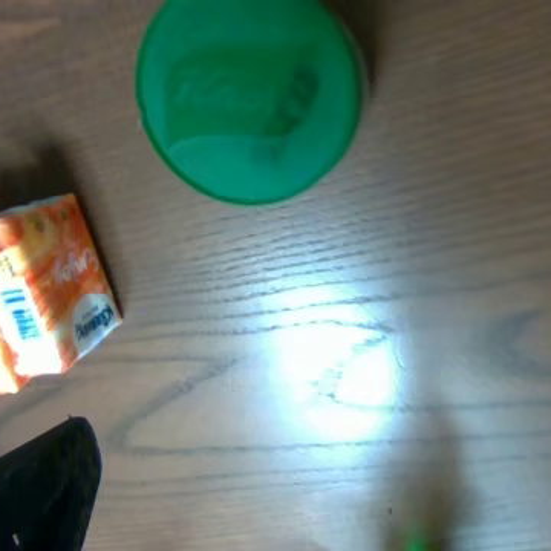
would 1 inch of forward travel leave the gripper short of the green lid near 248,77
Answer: Yes
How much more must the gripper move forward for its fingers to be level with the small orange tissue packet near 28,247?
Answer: 5.0 inches more.
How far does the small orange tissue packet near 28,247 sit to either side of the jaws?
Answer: For the small orange tissue packet near 28,247: 5.3 inches to the left.
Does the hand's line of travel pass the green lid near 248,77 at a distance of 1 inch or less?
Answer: No
